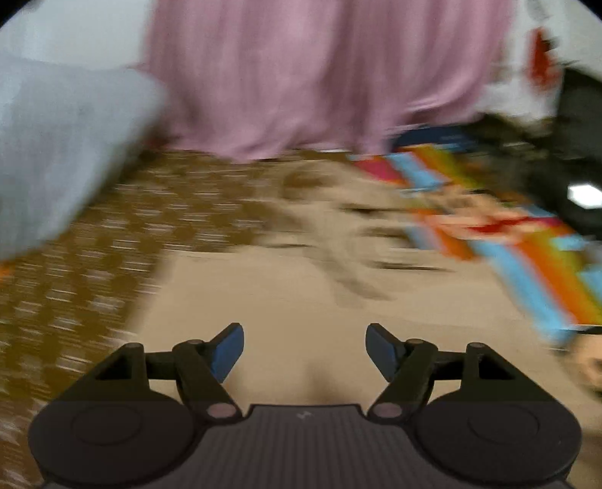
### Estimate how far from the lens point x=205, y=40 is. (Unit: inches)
32.7 in

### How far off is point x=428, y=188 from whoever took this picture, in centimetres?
78.7 cm

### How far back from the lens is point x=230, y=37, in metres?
0.838 m

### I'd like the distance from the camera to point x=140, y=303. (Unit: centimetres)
32.4 cm

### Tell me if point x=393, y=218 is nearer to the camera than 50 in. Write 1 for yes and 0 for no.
1

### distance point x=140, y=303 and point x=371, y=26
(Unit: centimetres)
125.9 cm

